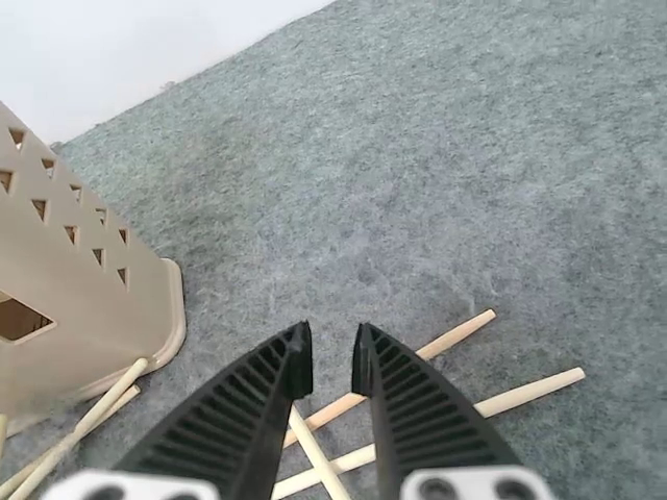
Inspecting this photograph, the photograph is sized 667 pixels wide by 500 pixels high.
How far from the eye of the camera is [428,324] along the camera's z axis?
205 millimetres

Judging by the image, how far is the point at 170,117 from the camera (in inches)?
14.71

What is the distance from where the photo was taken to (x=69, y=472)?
0.218m

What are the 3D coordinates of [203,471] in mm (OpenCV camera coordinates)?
(-24, 37, 79)

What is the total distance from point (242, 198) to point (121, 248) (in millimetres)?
85

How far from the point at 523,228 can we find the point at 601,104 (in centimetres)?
8.7

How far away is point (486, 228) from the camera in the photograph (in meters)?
0.223

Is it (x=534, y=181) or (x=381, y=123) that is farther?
(x=381, y=123)

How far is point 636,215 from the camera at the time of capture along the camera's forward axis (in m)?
0.204

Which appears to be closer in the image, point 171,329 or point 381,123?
point 171,329

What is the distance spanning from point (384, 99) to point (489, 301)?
0.526 ft

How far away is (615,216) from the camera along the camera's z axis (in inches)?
8.14

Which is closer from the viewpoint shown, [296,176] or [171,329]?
[171,329]

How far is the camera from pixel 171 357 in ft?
0.772

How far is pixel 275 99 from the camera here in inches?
13.48

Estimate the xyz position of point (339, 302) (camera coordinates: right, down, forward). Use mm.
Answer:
(-3, 25, 225)

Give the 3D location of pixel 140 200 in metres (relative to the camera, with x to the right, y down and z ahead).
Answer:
(-0.139, -0.035, 0.321)

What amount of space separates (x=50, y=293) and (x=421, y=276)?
0.504ft

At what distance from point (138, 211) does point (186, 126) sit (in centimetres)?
8.4

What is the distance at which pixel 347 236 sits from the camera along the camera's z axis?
0.246 metres

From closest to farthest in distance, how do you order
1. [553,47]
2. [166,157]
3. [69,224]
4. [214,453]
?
[214,453]
[69,224]
[553,47]
[166,157]

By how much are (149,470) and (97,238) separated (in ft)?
0.510

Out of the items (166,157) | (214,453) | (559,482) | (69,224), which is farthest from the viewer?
(166,157)
